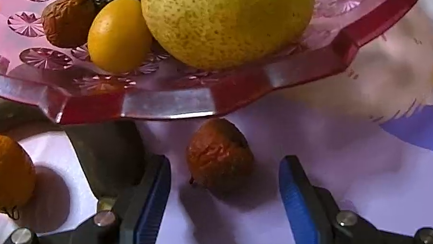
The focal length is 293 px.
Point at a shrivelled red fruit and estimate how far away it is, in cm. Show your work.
Pixel: (219, 154)
Edges: (189, 141), (252, 172)
Size in the image = √((252 - 189)² + (172 - 141)²) = 70 px
Physical size ≈ 2.9 cm
Depth = focal length · physical size / size in the image = 293 · 2.9 / 70 = 12.1 cm
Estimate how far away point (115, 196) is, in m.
0.115
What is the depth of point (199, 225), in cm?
12.1
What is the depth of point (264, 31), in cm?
9.4
